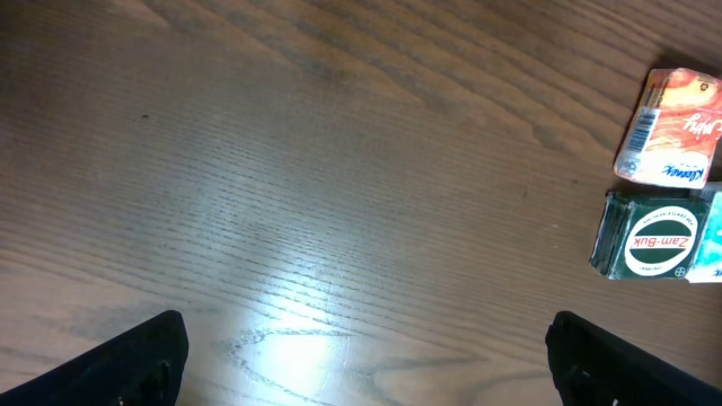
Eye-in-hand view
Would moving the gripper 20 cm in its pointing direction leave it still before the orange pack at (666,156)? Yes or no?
no
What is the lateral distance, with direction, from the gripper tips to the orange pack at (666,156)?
201 mm right
